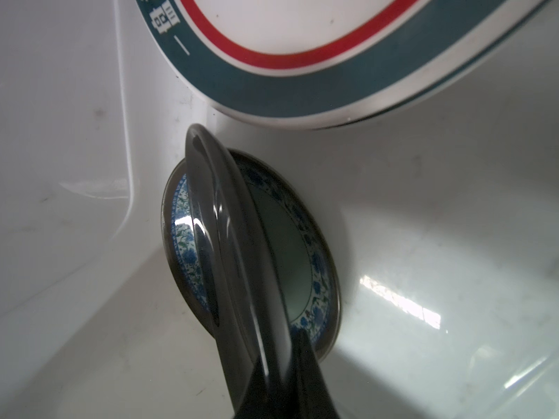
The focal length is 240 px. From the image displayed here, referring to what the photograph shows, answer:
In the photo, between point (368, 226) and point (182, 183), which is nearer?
point (368, 226)

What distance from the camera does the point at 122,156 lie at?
16.0 cm

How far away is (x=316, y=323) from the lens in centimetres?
14.2

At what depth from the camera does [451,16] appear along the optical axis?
6.0 cm

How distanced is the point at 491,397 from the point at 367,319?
0.06 metres

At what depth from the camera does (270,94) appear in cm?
9.7

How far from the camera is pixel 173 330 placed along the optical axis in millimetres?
228

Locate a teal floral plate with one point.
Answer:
(293,261)

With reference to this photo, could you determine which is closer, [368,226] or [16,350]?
[368,226]

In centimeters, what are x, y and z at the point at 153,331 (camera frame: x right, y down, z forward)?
(-11.5, 10.4, 22.0)

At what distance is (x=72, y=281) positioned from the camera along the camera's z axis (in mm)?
166

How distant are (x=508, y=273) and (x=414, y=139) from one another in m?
0.06

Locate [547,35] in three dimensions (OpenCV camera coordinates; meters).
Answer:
(0.081, -0.049, 0.068)

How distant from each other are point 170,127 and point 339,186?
0.419 ft

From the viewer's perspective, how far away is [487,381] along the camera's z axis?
0.11 meters

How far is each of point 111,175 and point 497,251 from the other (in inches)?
8.37

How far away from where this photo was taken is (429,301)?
0.366ft

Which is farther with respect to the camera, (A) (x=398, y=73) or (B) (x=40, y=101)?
(B) (x=40, y=101)
